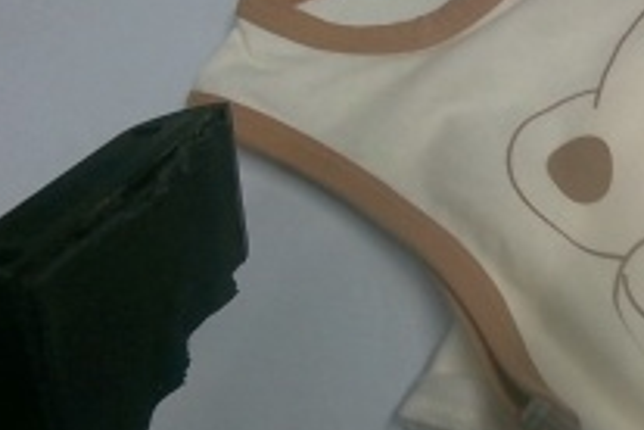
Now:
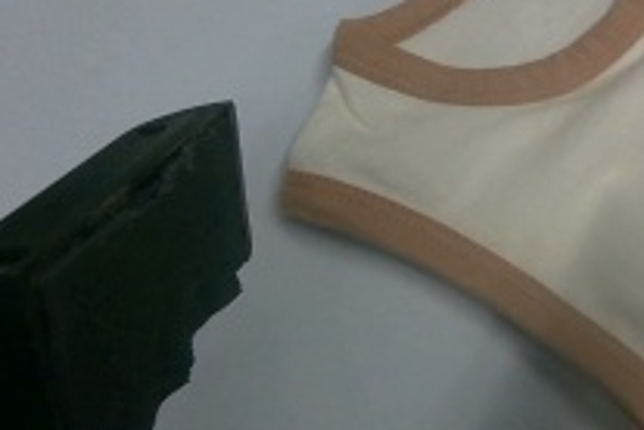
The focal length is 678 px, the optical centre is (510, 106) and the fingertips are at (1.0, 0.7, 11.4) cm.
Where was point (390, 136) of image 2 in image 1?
[277, 71]
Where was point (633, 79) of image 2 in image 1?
[481, 36]
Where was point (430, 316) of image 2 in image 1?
[294, 204]
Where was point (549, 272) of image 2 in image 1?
[391, 174]
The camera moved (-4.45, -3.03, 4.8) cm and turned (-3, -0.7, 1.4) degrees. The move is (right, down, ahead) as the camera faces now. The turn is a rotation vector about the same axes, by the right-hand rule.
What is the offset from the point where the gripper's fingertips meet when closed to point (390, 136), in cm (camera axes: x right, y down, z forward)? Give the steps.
Match in image 1: (277, 71)
Lens distortion: small
Without the rotation = (277, 71) rotated by (3, 0.7, -1.4) degrees = (284, 41)
Parallax in x = 284 - 390 = -106 px
Pixels from centre = 284 - 510 = -226 px
Depth = (focal length * move right - pixels from centre * move ahead) / parallax = (678 * (-4.45) - (-226) * 4.8) / (-106) = (-3017.1 - (-1084.8)) / (-106) = -1932.3 / (-106) = 18.2 cm
Right of the camera = (x - centre x) * depth / focal length = (390 - 510) * 18.2 / 678 = -3.2 cm
Down from the camera = (y - centre y) * depth / focal length = (136 - 106) * 18.2 / 678 = 0.8 cm
Offset = (right, down, depth) - fingertips = (-3.2, 0.8, 18.2) - (1.0, 0.7, 11.4) = (-4.2, 0.1, 6.8) cm
If I closed now, would that point be between the fingertips? no
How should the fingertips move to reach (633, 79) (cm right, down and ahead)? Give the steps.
Match in image 1: (481, 36)
Lens distortion: small
Without the rotation = (481, 36) rotated by (3, 0.7, -1.4) degrees = (487, 1)
Parallax in x = 487 - 633 = -146 px
Pixels from centre = 487 - 510 = -23 px
Depth = (focal length * move right - pixels from centre * move ahead) / parallax = (678 * (-4.45) - (-23) * 4.8) / (-146) = (-3017.1 - (-110.4)) / (-146) = -2906.7 / (-146) = 19.9 cm
Right of the camera = (x - centre x) * depth / focal length = (633 - 510) * 19.9 / 678 = 3.6 cm
Down from the camera = (y - centre y) * depth / focal length = (79 - 106) * 19.9 / 678 = -0.8 cm
Offset = (right, down, depth) - fingertips = (3.6, -0.8, 19.9) - (1.0, 0.7, 11.4) = (2.6, -1.5, 8.5) cm
If I closed now, would that point be between the fingertips? no
